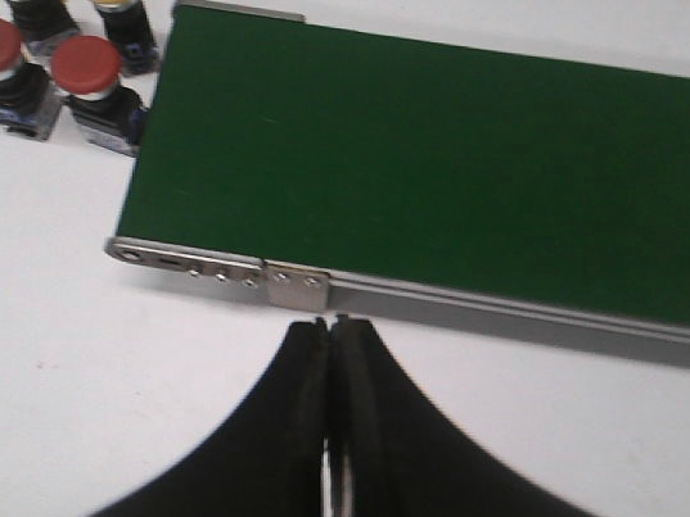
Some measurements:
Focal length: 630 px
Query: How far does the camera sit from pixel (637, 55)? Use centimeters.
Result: 46cm.
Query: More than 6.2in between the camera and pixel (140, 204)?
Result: Yes.
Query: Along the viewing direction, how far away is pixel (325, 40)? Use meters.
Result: 0.37m.
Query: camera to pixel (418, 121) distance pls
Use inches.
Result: 14in.
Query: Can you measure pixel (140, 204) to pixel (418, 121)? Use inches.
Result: 6in.
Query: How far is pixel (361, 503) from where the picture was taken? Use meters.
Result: 0.08m.
